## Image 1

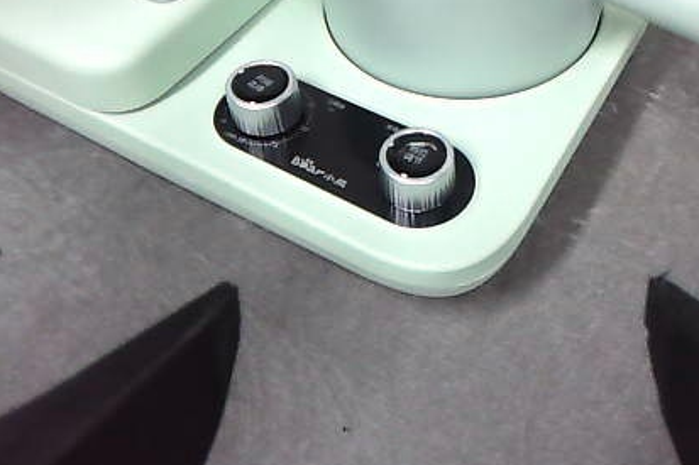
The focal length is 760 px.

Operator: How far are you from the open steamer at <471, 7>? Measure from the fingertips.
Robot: Roughly 227 mm
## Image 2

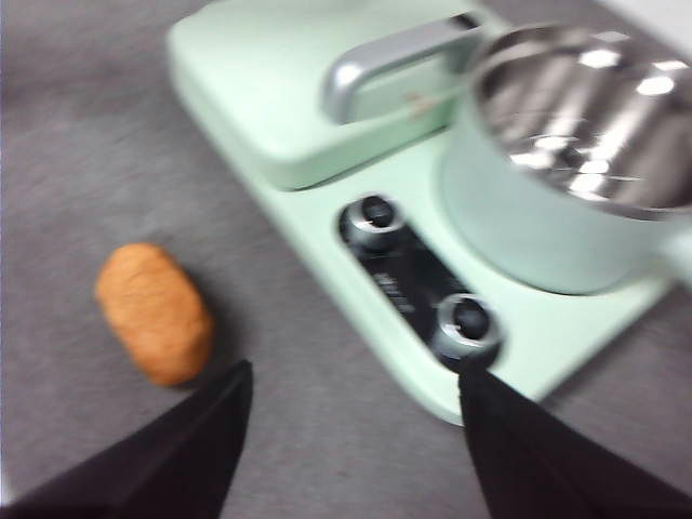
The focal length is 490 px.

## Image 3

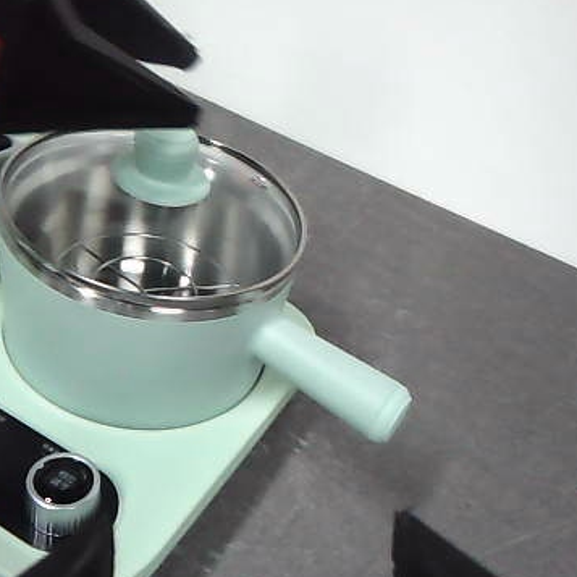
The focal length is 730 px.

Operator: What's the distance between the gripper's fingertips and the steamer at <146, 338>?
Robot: Roughly 226 mm
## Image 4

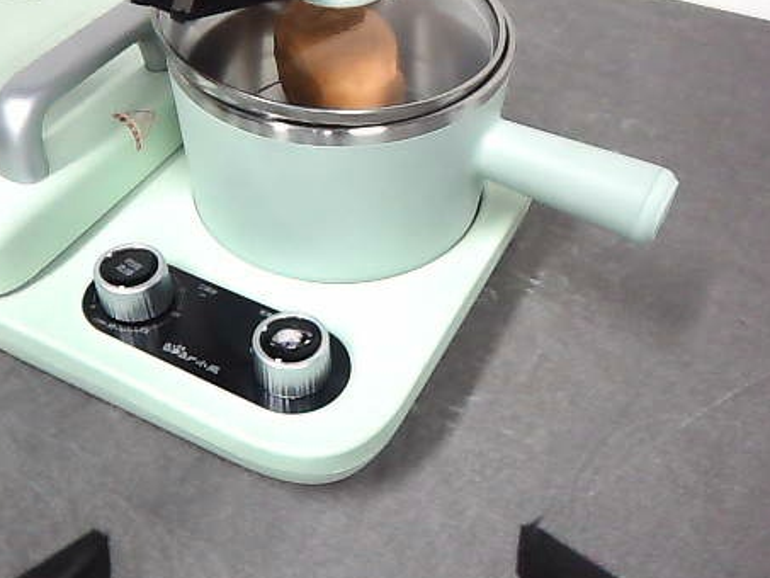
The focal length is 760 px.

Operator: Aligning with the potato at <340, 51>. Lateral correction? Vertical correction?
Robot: Right by 12 mm; up by 80 mm
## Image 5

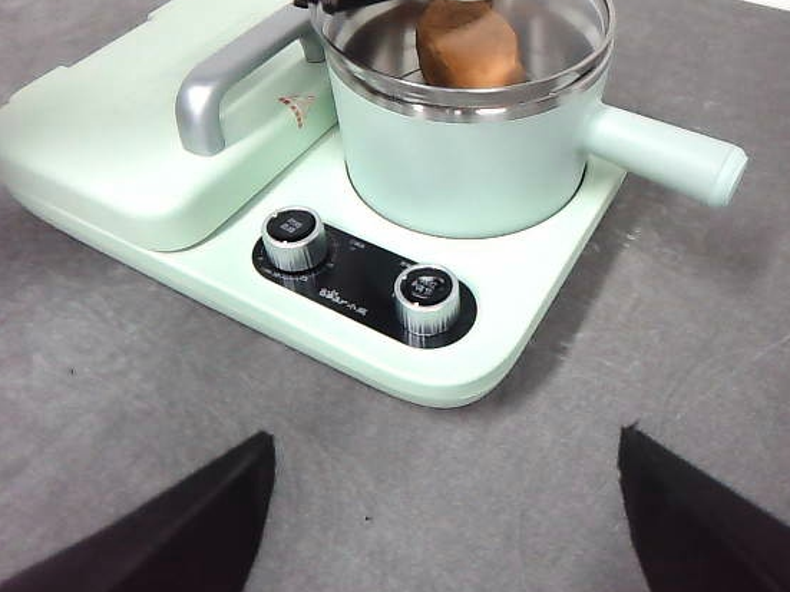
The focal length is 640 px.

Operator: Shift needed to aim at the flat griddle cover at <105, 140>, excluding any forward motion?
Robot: Left by 197 mm; up by 20 mm
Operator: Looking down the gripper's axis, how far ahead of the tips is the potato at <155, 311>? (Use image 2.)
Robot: Roughly 149 mm
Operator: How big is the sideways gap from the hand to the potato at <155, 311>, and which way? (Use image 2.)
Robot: Left by 116 mm
